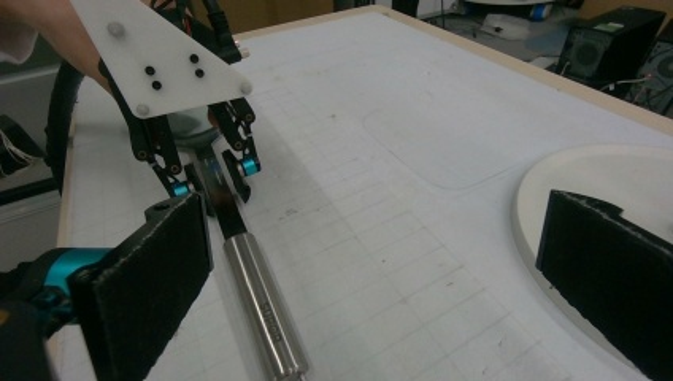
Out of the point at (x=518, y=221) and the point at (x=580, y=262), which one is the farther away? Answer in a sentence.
The more distant is the point at (x=518, y=221).

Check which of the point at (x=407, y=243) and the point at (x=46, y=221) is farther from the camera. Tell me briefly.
Looks like the point at (x=46, y=221).

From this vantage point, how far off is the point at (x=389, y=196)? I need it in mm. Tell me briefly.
About 279 mm from the camera.

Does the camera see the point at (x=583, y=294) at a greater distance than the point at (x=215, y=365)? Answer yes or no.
no

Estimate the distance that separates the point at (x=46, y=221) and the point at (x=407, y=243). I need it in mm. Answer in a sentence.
That's roughly 1453 mm.

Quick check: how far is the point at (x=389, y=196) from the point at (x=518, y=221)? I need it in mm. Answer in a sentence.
That's roughly 94 mm.

